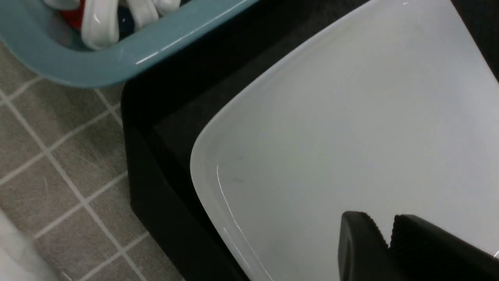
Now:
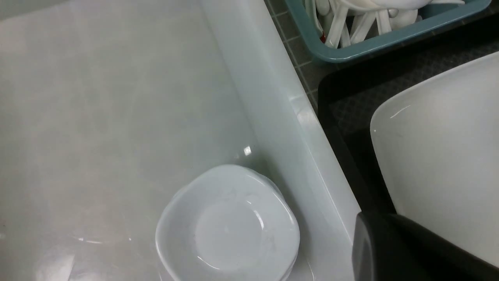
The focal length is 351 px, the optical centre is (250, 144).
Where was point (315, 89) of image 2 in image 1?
[116, 105]
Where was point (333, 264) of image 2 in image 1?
out of view
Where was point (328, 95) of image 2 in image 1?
[146, 111]
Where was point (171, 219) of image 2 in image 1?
out of view
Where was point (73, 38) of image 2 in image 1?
out of view
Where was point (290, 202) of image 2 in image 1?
out of view
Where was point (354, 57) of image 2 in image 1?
[143, 67]
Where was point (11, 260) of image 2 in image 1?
out of view
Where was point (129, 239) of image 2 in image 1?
out of view
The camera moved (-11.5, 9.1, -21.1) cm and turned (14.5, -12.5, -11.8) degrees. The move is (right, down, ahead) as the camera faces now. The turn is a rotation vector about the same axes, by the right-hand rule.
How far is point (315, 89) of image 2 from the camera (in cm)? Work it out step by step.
Same point in image 1: (116, 105)
Lens distortion: small
Corrected for the turn = (116, 105) rotated by (-14.5, 12.5, 11.8) degrees = (200, 176)
Disparity in x = 200 - 315 = -115 px
Pixels from centre = 200 - 250 = -50 px
Depth = (focal length * move right - pixels from centre * move ahead) / disparity = (351 * (-11.5) - (-50) * (-21.1)) / (-115) = (-4036.5 - 1055) / (-115) = -5091.5 / (-115) = 44.3 cm
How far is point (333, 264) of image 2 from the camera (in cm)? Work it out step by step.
Same point in image 1: out of view, so can't triangulate
Depth: about 32.3 cm
